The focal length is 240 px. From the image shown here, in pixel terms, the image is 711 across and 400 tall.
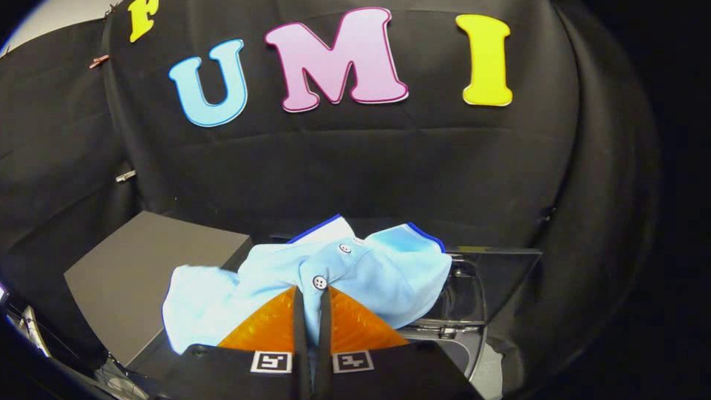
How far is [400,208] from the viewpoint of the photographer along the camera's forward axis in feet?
2.659

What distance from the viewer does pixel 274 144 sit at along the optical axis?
2.374ft

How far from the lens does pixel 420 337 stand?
1.162 ft

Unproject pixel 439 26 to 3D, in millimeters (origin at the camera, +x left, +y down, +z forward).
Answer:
(-255, -514, 454)

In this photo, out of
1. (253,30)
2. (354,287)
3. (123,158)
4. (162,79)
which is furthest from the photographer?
(123,158)

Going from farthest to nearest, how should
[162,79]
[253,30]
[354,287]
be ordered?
[162,79]
[253,30]
[354,287]

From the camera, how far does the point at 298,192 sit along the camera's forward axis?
0.822 m

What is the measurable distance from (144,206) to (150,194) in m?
0.091

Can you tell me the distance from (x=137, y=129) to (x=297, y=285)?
3.780 feet

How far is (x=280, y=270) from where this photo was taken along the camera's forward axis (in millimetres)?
148

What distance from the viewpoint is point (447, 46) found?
1.605ft

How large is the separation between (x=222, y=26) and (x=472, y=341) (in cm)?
110.6

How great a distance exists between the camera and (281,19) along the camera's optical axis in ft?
1.563

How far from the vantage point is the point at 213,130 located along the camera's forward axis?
70.2 centimetres

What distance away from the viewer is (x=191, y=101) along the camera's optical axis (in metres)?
0.636

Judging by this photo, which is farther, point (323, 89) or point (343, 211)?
point (343, 211)

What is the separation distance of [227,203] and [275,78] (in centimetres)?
60.4

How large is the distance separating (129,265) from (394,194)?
2.433ft

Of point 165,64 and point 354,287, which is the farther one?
point 165,64

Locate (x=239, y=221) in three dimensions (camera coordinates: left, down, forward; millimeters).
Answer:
(486, 110, 943)

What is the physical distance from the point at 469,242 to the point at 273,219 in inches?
30.59

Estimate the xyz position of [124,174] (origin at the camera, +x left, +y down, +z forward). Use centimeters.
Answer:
(107.4, -12.2, 74.6)
